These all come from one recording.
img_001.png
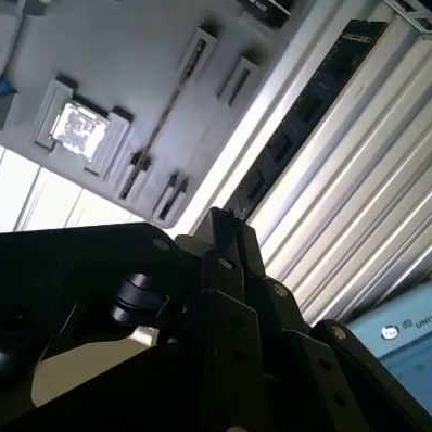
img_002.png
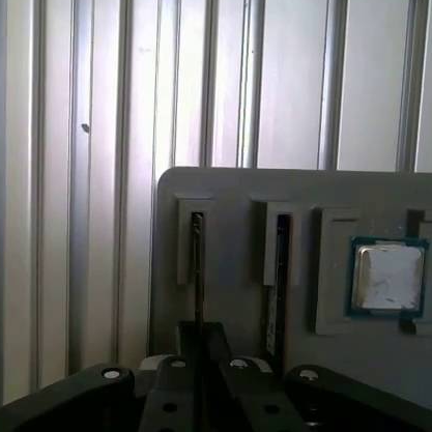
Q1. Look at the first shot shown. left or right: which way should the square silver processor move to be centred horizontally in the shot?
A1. right

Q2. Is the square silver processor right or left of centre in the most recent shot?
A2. right

